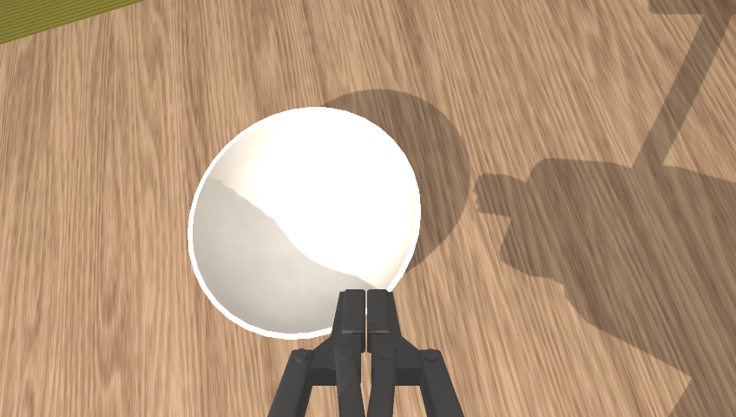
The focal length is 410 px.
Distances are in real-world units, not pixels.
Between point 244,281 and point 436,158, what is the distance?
6.50 inches

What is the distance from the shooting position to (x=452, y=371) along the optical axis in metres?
0.27

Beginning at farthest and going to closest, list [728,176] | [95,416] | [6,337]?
1. [6,337]
2. [95,416]
3. [728,176]

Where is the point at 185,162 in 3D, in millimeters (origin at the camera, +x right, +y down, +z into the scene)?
(-155, -40, 350)

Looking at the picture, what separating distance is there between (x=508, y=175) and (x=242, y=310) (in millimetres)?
205

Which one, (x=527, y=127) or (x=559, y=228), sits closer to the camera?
(x=559, y=228)

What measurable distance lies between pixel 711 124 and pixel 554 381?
0.21 metres

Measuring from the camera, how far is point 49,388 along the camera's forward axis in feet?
1.01

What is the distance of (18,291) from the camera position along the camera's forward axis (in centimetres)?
33.8

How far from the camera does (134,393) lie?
29.6 cm

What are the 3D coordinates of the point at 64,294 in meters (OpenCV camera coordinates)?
(-0.243, 0.069, 0.330)

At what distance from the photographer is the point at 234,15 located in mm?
392

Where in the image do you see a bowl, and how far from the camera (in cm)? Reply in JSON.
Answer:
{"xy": [302, 220], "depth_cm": 31.1}

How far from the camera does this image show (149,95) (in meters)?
0.38

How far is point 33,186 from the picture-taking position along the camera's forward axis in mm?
368

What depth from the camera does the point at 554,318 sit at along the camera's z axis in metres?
0.27

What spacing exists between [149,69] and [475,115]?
0.996 feet

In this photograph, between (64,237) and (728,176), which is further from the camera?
(64,237)
